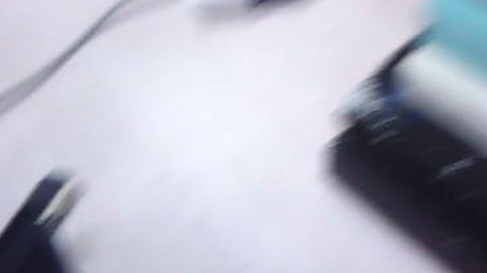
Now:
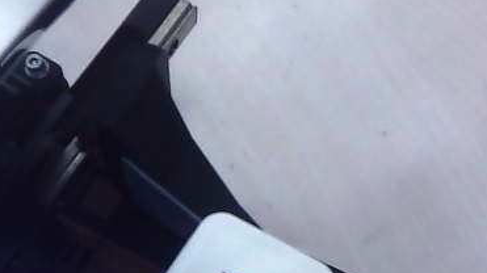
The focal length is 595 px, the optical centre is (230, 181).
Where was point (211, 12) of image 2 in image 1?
[108, 181]
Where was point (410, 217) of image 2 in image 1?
out of view
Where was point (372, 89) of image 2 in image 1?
[234, 233]
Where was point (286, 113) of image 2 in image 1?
[170, 259]
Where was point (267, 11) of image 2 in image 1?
[151, 176]
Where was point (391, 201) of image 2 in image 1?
out of view
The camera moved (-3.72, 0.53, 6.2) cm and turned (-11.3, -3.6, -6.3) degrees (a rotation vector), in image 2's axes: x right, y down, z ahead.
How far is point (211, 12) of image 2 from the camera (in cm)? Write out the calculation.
In image 1: (108, 181)
Lens distortion: small
Corrected for the turn = (108, 181) rotated by (11.3, 3.6, 6.3) degrees = (152, 51)
Shift in x = 152 - 211 = -59 px
Pixels from centre = 152 - 230 = -78 px
Depth = (focal length × move right - pixels from centre × move ahead) / shift = (595 × (-3.72) - (-78) × 6.2) / (-59) = (-2213.4 - (-483.6)) / (-59) = -1729.8 / (-59) = 29.3 cm
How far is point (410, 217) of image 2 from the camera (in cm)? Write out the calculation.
In image 1: out of view, so can't triangulate
Estimated depth ≈ 22.5 cm
